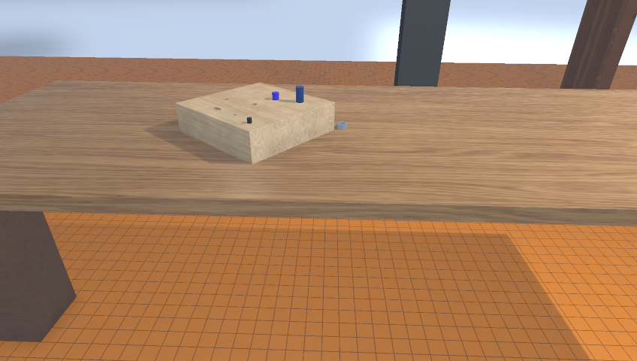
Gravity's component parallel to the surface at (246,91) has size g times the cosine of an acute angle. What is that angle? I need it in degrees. 90 degrees
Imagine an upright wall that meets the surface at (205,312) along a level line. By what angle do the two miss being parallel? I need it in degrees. 90 degrees
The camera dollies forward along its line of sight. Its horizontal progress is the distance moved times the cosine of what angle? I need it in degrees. 29 degrees
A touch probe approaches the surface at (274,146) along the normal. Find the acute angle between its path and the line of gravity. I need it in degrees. 90 degrees
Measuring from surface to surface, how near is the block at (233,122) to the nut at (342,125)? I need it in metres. 0.009 meters
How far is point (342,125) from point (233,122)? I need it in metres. 0.226 meters
